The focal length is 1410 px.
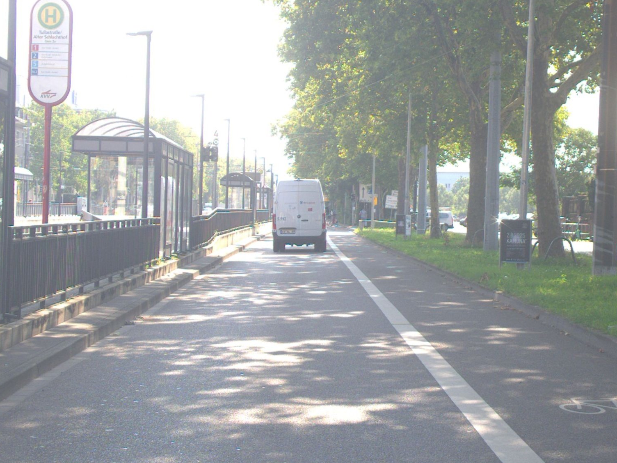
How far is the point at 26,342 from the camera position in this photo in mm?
13740

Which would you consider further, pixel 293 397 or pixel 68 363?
pixel 68 363

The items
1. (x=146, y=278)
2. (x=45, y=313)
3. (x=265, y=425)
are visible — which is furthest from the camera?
(x=146, y=278)

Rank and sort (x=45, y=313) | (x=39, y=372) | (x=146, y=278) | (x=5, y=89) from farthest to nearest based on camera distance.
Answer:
(x=146, y=278) → (x=45, y=313) → (x=5, y=89) → (x=39, y=372)

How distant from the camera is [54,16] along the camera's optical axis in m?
17.7

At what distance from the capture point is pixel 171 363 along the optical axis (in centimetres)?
1352

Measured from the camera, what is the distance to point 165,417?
9999mm

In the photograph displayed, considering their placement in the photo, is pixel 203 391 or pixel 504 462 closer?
pixel 504 462

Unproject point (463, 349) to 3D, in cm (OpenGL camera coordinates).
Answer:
(163, -123, -1479)

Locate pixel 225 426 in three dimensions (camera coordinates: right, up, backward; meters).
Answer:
(-0.57, -1.33, -9.66)

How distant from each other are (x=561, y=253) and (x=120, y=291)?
58.0 feet

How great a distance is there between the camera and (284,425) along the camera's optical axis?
9645 mm

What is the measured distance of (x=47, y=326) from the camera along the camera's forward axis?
584 inches

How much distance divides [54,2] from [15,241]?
4870 millimetres

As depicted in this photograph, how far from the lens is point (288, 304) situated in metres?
21.5

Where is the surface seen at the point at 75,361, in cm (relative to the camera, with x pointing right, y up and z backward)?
(-225, -125, -1365)

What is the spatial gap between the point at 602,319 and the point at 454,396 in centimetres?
584

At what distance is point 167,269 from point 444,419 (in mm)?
17210

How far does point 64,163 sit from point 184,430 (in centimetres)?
895

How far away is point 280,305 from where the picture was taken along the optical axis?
21.2 meters

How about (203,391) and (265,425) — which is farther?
(203,391)

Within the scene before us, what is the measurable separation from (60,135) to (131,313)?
2424 mm

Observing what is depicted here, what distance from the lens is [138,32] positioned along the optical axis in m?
27.8
